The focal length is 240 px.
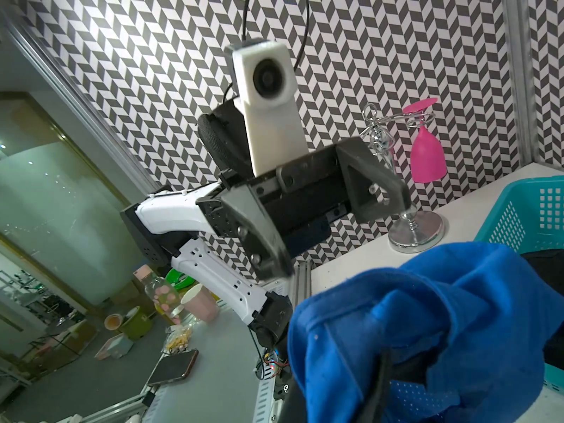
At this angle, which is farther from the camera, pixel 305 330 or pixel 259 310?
pixel 259 310

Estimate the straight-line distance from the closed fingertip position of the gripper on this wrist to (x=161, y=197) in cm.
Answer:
38.5

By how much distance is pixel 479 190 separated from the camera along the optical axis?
0.621 m

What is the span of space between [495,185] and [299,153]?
705 mm

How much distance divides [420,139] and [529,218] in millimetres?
270

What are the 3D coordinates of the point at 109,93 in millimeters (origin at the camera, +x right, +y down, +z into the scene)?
(-411, -263, 625)

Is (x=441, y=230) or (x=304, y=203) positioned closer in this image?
(x=304, y=203)

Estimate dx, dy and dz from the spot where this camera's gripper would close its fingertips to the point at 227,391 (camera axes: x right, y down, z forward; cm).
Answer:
(-13.3, 33.1, 45.1)

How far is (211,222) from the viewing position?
0.288 m

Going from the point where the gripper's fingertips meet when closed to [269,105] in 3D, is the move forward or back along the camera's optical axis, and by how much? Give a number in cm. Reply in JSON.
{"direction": "forward", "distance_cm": 7.4}

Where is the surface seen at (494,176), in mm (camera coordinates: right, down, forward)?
(606, -95, 621)

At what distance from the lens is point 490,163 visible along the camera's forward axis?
0.608 m

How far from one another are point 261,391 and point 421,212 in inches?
23.46

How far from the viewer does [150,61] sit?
0.585 metres

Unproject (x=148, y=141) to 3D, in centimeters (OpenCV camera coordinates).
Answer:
(-34.5, -17.1, 66.6)

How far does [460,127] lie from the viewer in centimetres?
57.9

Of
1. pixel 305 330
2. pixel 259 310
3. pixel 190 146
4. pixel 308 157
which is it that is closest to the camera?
pixel 305 330

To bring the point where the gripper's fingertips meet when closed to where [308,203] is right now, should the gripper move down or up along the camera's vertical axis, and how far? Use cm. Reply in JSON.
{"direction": "up", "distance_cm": 5.9}

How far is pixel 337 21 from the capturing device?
0.517 m

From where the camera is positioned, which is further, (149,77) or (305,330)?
(149,77)

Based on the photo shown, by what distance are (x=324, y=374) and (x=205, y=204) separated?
0.244 meters

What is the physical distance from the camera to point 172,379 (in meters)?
0.662

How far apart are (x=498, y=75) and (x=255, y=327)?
77.3 cm

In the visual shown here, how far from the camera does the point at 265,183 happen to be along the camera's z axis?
0.581 feet

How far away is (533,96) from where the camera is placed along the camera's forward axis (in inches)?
20.48

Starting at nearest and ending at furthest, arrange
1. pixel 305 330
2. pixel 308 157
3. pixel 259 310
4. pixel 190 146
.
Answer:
1. pixel 305 330
2. pixel 308 157
3. pixel 259 310
4. pixel 190 146

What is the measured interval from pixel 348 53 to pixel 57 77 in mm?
661
